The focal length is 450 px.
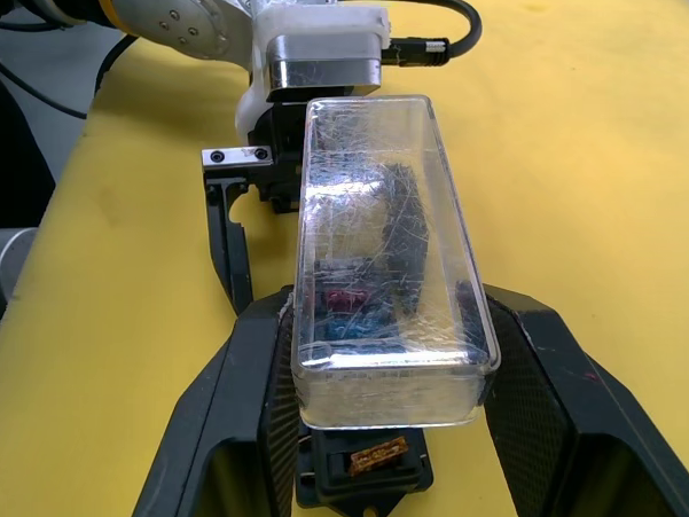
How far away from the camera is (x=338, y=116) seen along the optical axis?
0.385 feet

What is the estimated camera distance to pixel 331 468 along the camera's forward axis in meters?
0.159

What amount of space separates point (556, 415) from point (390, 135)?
76mm

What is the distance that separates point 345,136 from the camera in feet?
0.374

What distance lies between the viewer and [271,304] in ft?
0.286

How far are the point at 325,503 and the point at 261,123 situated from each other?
0.157m

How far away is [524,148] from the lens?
0.285m

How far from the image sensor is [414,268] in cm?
8.8

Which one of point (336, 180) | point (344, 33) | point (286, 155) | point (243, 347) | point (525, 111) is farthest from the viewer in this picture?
point (525, 111)

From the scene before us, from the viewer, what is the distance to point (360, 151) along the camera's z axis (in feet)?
0.363

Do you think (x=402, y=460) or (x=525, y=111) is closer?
(x=402, y=460)

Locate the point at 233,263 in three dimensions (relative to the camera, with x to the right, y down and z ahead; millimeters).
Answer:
(-48, 2, 197)

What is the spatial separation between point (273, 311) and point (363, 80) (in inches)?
3.93

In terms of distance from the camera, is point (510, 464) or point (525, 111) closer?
point (510, 464)

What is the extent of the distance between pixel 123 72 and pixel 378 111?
254 mm

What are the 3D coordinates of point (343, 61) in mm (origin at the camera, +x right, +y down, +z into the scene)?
(0, -65, 149)

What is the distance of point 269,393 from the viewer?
2.49 inches

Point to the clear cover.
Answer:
(384,275)
